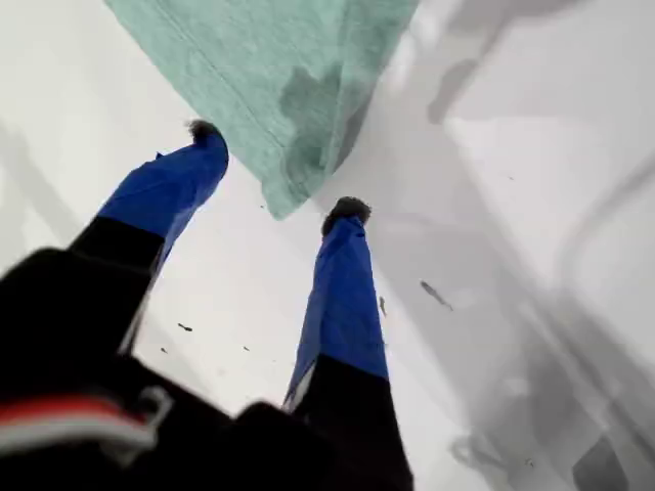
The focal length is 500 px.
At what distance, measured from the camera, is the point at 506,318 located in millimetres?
187

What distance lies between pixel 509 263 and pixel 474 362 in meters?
0.047

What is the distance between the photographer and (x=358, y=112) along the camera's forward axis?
0.602ft

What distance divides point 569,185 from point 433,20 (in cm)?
6.7

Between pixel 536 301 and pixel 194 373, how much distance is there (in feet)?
0.697

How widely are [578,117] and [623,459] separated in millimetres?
126

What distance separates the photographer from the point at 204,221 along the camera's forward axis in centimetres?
25.5

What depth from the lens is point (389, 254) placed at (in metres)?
0.203

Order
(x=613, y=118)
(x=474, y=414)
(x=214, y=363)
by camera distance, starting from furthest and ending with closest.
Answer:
1. (x=214, y=363)
2. (x=474, y=414)
3. (x=613, y=118)

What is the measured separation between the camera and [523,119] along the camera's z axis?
6.21 inches

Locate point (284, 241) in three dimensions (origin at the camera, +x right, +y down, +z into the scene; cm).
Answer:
(-1.9, -0.2, 23.1)

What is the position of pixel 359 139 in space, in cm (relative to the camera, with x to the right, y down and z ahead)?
(1.3, -4.0, 19.0)

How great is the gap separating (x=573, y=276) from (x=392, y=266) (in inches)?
2.59

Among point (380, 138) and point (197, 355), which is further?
point (197, 355)

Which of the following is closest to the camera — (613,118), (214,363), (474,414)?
(613,118)

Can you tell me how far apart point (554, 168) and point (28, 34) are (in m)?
0.275

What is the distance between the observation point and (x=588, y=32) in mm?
140

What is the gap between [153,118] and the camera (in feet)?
0.809

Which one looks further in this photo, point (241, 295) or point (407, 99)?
point (241, 295)

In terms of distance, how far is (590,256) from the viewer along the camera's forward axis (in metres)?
0.163

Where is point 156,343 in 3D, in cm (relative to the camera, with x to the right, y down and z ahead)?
(-10.7, 6.2, 32.1)

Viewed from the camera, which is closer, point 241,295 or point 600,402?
point 600,402

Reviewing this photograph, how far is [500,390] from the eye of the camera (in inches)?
7.89
